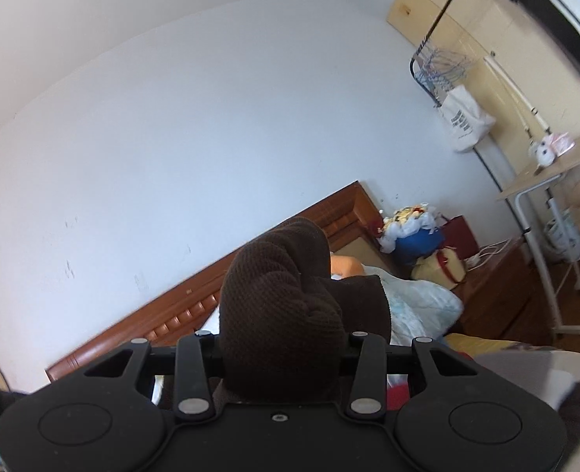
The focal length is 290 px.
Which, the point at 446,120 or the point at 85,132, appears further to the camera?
the point at 446,120

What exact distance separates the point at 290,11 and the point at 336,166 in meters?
1.235

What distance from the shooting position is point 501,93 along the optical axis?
1.222 m

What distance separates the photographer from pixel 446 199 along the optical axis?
1307 millimetres

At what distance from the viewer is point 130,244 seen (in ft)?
3.390

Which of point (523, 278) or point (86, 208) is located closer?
point (523, 278)

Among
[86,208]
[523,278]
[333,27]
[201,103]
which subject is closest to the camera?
[523,278]

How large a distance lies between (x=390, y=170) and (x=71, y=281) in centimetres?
148.9

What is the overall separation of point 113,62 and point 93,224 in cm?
100.3

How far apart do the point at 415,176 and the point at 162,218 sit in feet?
3.793

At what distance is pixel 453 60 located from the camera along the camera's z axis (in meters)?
1.227

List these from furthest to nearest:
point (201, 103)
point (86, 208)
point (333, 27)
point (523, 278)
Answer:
point (333, 27), point (201, 103), point (86, 208), point (523, 278)

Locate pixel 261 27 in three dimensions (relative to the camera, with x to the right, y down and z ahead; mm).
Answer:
(-155, -1272, 1437)

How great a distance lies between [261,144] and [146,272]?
0.715m

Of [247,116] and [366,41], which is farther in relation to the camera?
[366,41]

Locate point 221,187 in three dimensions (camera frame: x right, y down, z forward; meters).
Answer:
(-0.277, -0.198, 1.153)

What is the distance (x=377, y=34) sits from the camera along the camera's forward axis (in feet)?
5.208

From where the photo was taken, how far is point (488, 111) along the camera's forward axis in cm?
138.3

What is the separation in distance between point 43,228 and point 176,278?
0.714m

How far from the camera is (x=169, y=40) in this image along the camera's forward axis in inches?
51.89

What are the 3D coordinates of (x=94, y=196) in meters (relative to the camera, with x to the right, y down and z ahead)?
(-0.838, -0.186, 1.050)

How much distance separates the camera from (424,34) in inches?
57.08

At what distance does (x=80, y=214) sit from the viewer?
1.020 metres
